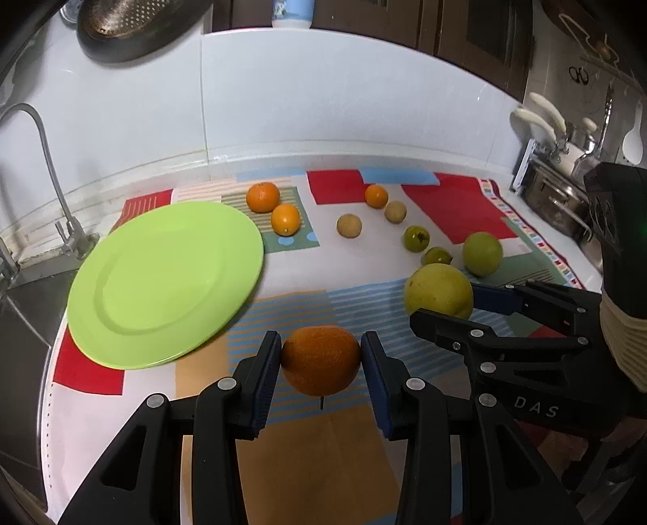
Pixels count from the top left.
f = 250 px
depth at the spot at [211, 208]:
27 centimeters
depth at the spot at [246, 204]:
30 centimeters
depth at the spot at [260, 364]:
9 centimeters
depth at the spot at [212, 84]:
24 centimeters
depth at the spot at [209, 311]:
17 centimeters
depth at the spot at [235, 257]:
22 centimeters
